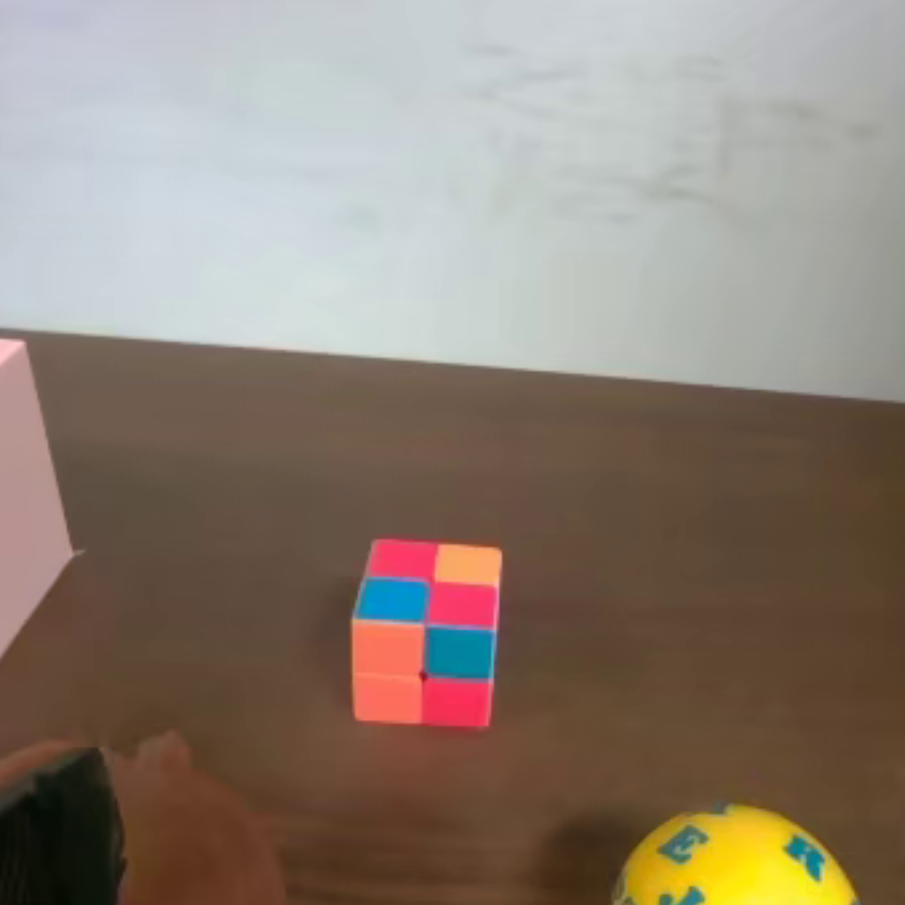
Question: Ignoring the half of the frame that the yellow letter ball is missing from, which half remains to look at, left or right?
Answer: Right

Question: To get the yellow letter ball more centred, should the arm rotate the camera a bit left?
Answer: No

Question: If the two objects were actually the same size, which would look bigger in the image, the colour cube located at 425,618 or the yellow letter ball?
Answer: The yellow letter ball

